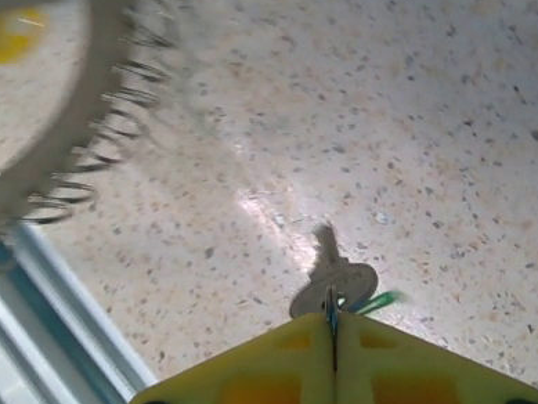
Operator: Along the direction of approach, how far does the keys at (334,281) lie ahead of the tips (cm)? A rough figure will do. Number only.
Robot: 10
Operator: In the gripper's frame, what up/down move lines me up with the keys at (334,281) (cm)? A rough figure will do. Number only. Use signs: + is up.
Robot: -7
